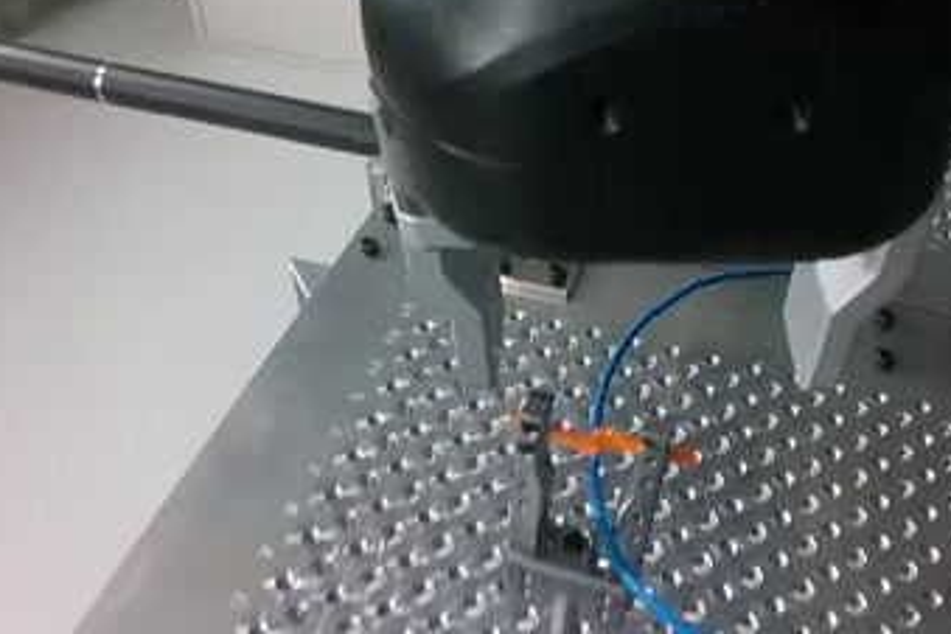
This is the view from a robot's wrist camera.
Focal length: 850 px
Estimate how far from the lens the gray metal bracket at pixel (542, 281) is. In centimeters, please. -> About 44.0 cm.
